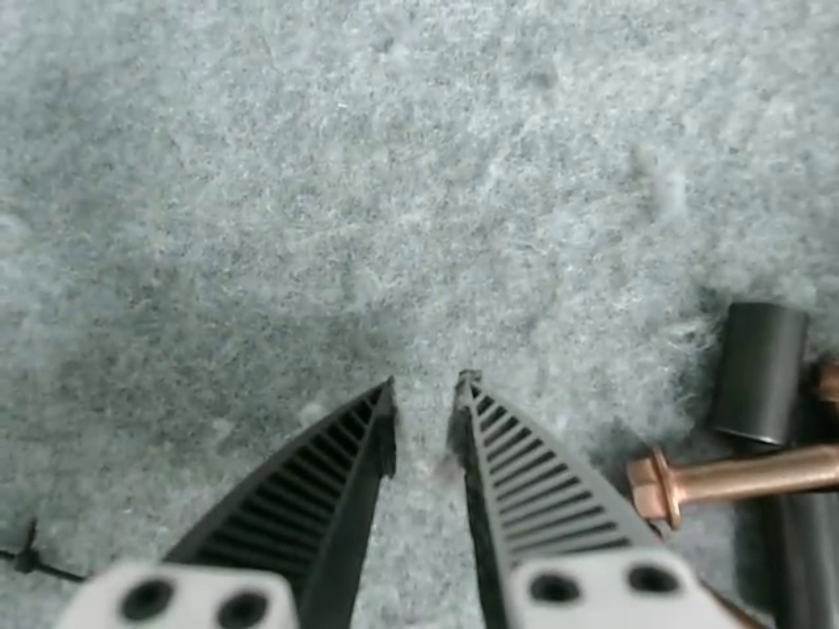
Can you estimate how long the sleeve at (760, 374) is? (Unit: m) 0.033
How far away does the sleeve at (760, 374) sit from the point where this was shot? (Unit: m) 0.139
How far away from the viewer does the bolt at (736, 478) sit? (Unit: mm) 135
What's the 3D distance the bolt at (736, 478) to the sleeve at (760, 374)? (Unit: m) 0.025
